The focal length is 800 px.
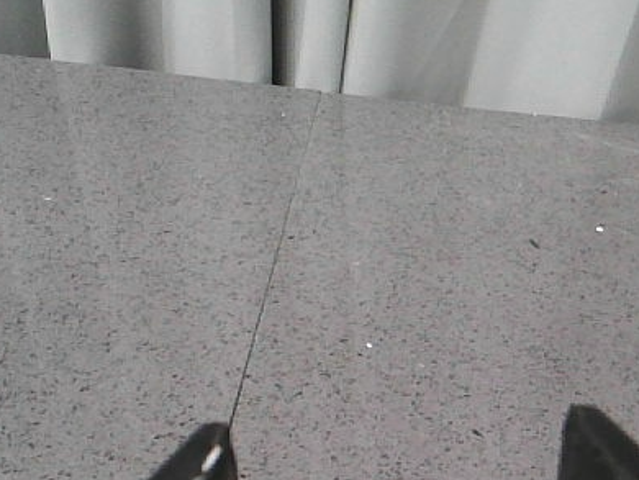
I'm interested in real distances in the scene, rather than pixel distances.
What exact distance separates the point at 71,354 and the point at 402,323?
0.180 metres

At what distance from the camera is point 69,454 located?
0.386 metres

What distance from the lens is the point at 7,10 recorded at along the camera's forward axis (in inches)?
28.36

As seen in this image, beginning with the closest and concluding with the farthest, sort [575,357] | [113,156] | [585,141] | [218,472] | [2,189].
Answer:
[218,472]
[575,357]
[2,189]
[113,156]
[585,141]

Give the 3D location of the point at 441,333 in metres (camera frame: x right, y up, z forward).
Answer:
(0.070, -0.054, 0.460)

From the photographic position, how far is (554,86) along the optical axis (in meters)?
0.691

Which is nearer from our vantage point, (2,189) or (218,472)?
(218,472)

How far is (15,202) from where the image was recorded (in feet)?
1.787

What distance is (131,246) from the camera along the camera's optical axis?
0.513m

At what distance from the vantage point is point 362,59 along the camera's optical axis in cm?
67.9

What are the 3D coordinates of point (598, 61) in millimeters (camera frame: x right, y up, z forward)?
(234, 150, 662)

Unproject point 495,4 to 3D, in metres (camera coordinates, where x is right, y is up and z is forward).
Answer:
(0.150, 0.201, 0.683)

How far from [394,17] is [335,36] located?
0.168 feet

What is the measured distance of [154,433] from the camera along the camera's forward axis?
1.302ft

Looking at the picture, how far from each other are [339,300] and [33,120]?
0.976 feet

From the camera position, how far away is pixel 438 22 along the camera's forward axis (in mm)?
680

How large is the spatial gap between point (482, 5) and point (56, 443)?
19.38 inches

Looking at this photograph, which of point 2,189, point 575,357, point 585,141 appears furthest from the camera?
point 585,141

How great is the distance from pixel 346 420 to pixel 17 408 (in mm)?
159

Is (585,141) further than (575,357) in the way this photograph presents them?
Yes

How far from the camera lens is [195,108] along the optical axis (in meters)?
0.659

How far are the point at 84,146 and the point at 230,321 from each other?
21.8 cm

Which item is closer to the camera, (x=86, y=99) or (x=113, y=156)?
(x=113, y=156)
